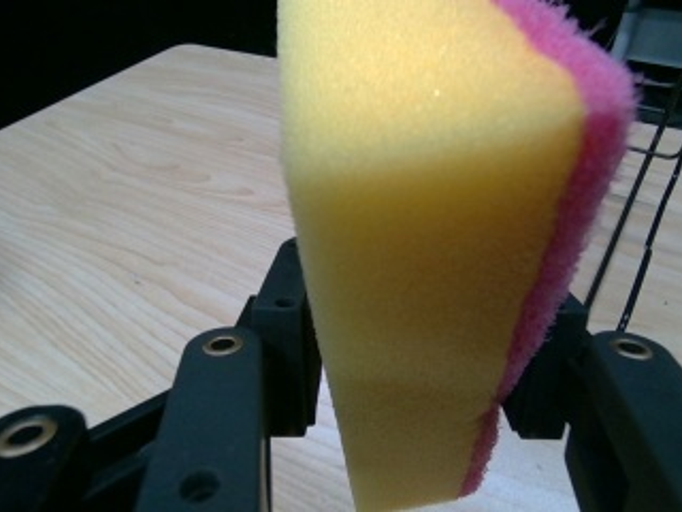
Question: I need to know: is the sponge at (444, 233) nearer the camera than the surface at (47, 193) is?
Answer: yes

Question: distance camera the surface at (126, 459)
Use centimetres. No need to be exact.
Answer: 6

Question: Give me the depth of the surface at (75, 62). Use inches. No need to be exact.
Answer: 40

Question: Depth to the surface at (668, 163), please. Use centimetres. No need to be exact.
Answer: 35

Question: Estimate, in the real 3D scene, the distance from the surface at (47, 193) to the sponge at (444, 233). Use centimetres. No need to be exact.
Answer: 47

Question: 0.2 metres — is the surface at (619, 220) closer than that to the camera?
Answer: no

